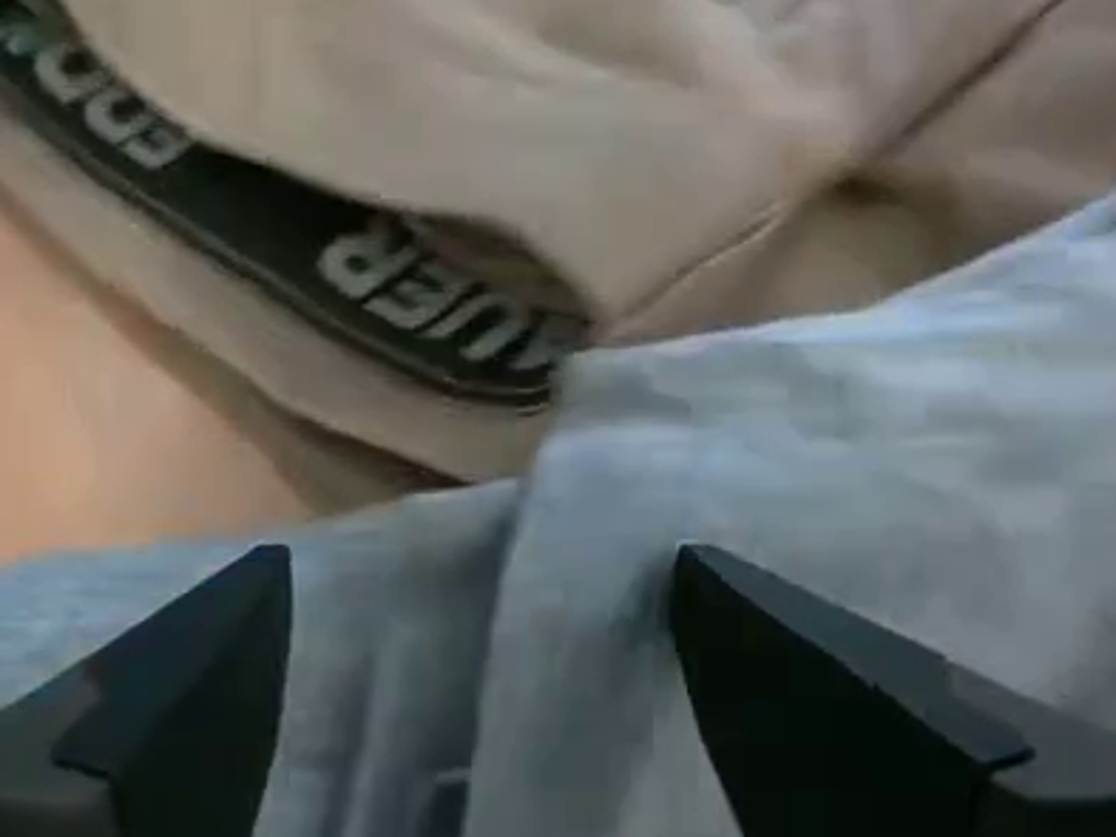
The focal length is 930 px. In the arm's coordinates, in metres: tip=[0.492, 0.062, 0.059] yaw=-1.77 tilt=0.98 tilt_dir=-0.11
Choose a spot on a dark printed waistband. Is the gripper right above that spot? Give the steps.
Dark printed waistband: pixel (271, 222)
Spot straight below the gripper: (514, 619)
Error right in the image ≈ -0.048 m
Error up in the image ≈ 0.106 m
Image right, in the arm's axes = (cos(yaw), sin(yaw)) = (cos(-1.77), sin(-1.77)) = (-0.198, -0.980)
Image up, in the arm's axes = (-sin(yaw), cos(yaw)) = (0.980, -0.198)
Move = error right × image right + error up × image up = -0.048 × (-0.198, -0.980) + 0.106 × (0.980, -0.198) = (0.113, 0.026) m
Goal = tip + move = (0.492, 0.062) + (0.113, 0.026) = (0.605, 0.088) m
Length of the move = √(0.113² + 0.026²) = 0.116 m
Lined up (within 0.02 m)? 0.116 ≥ 0.02, so no
